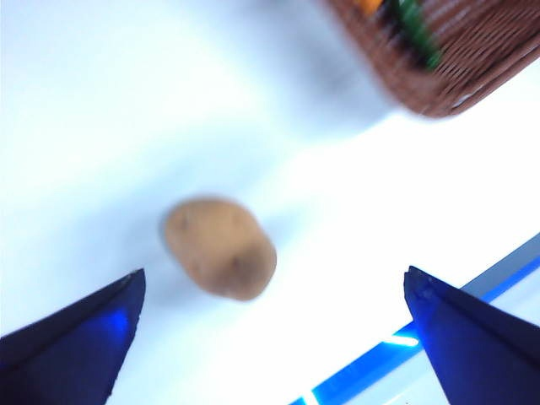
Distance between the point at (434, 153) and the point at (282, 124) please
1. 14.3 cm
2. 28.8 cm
1
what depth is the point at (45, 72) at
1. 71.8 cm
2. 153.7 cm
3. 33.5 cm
3
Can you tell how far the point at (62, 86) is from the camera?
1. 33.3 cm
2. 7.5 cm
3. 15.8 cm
1
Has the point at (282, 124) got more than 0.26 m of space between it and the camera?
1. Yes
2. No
1
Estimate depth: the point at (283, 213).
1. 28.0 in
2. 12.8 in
2
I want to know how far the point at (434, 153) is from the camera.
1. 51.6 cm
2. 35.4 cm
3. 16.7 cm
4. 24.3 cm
2
